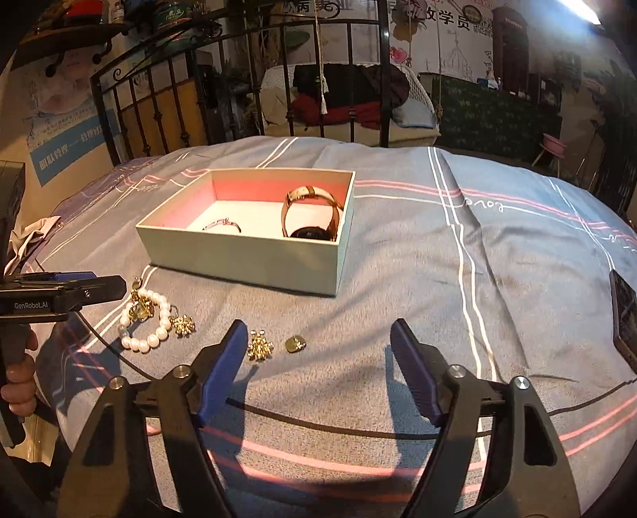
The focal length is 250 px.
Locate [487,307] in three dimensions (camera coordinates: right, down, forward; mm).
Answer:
(142, 42, 167)

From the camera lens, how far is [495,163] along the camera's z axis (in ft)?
1.33

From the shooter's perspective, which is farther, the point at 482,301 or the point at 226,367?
the point at 482,301

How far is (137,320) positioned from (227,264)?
0.10 metres

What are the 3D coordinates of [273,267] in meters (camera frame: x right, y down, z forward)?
(-0.033, 0.007, 0.184)

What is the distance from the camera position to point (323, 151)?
0.44 metres

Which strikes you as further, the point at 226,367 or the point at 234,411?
the point at 234,411

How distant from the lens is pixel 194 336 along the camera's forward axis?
16.1cm

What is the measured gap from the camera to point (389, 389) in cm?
11.8

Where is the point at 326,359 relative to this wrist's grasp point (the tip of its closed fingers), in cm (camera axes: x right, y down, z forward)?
(0.4, 2.4, 0.8)

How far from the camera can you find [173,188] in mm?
374

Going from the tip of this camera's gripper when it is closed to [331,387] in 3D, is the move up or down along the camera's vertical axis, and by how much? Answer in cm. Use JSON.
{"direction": "down", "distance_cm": 3.3}

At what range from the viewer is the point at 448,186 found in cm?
32.9

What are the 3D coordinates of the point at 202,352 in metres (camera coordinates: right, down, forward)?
(-0.044, 0.036, 0.081)

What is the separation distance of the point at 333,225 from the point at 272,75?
1744mm

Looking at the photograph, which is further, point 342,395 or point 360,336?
point 360,336

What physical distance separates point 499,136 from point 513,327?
8.895 ft

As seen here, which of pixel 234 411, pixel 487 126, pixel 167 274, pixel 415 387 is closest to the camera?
pixel 415 387

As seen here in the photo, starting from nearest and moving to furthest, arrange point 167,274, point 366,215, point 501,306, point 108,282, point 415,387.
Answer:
1. point 415,387
2. point 108,282
3. point 501,306
4. point 167,274
5. point 366,215

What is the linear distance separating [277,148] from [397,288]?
39.8 centimetres

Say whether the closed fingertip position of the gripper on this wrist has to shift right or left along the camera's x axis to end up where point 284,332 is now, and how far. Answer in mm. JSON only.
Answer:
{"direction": "left", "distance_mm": 24}

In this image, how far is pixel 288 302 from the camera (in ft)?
0.61

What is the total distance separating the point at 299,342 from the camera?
156 millimetres

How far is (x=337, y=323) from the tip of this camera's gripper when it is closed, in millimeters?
39

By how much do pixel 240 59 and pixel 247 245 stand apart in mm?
2407

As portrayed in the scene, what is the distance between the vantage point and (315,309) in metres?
0.18

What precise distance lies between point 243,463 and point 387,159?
46.1 cm
